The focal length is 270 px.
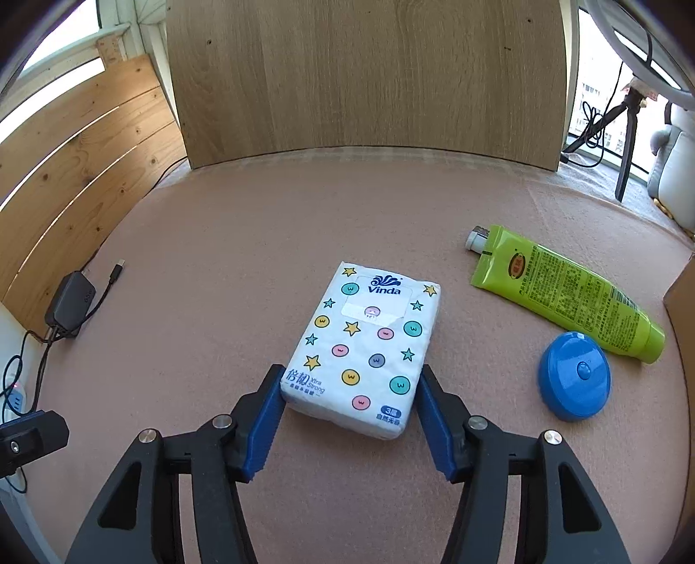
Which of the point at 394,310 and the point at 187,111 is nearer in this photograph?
the point at 394,310

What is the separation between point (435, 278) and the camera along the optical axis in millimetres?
159

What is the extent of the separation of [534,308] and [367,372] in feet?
0.361

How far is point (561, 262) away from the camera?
0.414ft

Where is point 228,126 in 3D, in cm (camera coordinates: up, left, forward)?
(25.3, 17.4, 29.7)

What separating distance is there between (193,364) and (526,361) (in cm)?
19.3

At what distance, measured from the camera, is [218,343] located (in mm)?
149

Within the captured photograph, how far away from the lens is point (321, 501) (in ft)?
0.307

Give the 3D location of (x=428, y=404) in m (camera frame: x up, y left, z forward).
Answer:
(-0.038, -0.029, 0.091)

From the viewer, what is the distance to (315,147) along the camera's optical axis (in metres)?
0.308

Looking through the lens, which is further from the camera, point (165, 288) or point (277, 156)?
point (277, 156)

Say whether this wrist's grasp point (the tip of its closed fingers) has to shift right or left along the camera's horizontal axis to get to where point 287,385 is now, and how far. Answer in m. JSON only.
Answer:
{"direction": "left", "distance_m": 0.026}

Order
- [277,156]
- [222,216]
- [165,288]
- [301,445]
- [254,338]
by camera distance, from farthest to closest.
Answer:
1. [277,156]
2. [222,216]
3. [165,288]
4. [254,338]
5. [301,445]

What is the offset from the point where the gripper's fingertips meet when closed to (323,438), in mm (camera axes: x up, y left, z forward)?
(-27, 13, -17)

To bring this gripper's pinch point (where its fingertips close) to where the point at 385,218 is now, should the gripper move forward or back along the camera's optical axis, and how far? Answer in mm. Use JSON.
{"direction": "forward", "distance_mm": 70}

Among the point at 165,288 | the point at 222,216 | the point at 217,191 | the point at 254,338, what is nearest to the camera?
the point at 254,338

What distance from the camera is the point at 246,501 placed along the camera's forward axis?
94mm

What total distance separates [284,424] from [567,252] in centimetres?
23.2

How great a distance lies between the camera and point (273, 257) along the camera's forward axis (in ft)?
0.615

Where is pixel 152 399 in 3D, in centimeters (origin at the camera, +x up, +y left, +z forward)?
(-6.3, 12.6, 12.9)

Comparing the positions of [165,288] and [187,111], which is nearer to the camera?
[165,288]

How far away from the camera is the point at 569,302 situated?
121mm

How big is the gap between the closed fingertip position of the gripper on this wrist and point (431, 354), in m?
0.042

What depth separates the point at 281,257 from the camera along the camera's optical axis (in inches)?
7.33

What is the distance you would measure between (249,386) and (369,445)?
6.9cm

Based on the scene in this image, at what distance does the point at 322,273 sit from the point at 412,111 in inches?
9.28

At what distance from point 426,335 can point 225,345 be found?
0.374ft
